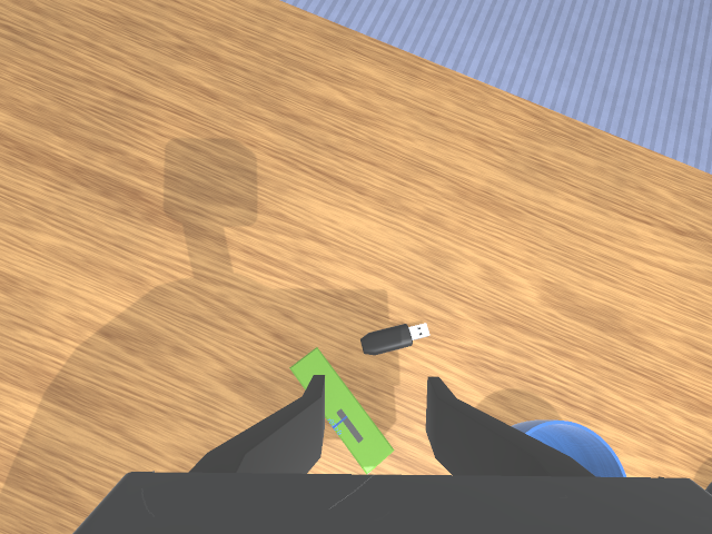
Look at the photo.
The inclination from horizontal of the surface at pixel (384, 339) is 0°.
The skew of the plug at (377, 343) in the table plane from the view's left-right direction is 15°.
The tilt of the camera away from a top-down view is 19°.
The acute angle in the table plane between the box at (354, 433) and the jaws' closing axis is 51°.
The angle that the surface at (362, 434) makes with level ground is 0°.
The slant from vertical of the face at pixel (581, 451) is 6°.
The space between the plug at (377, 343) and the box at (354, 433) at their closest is 2.3cm.
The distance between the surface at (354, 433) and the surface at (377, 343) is 5.8cm.
